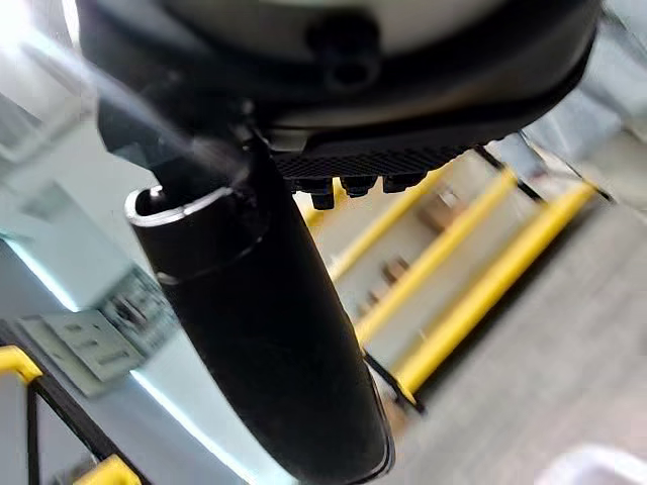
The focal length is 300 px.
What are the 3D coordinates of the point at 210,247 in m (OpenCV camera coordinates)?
(-0.023, -0.001, 0.061)

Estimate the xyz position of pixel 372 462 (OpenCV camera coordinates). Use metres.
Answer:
(0.015, 0.067, 0.097)

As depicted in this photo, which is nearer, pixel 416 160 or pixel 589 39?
pixel 589 39

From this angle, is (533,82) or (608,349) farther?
(608,349)

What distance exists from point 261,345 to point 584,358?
4.823 ft

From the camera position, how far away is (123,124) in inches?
2.20

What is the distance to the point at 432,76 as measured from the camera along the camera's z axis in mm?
52

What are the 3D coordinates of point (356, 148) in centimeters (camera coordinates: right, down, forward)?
(0.7, -2.2, 6.6)

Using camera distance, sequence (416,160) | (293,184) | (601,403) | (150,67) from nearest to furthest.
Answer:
(150,67) < (416,160) < (293,184) < (601,403)

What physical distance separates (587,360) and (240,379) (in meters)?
1.45

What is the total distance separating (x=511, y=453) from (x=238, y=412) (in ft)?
4.50

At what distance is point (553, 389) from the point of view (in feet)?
3.70

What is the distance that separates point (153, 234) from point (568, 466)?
1264 mm

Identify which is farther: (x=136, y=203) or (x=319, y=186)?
(x=319, y=186)

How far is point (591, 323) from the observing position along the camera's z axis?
121.3 cm

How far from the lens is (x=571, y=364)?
1.14 meters

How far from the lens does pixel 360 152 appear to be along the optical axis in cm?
6.8

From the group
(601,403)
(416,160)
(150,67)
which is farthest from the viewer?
(601,403)

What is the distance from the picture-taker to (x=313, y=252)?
0.07 meters

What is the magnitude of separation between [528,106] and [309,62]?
44mm

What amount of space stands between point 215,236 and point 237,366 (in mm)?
32

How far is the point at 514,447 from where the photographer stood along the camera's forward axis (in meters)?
1.08

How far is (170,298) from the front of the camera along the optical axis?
0.223 ft
